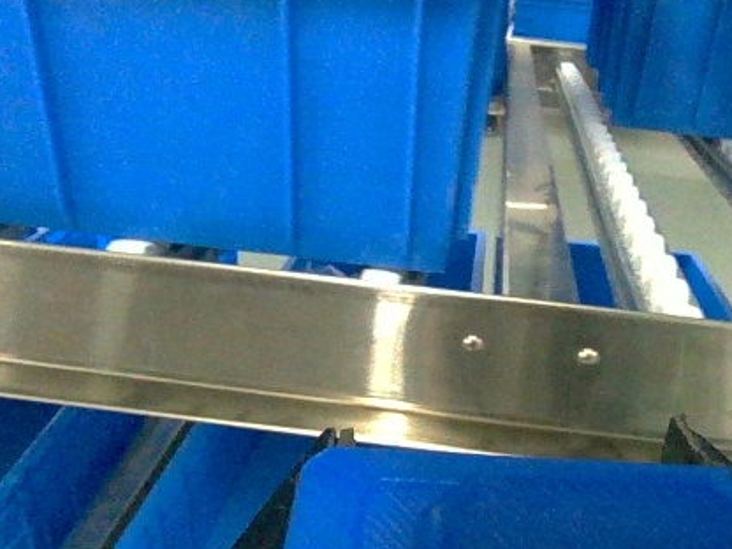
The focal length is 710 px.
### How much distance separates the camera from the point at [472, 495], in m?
0.064 m

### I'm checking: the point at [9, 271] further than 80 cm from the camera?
No

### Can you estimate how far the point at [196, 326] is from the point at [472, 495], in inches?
12.6 in

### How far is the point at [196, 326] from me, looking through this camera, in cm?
36.9 cm

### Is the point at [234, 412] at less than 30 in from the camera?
Yes

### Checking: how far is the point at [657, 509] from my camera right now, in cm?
6.3 cm

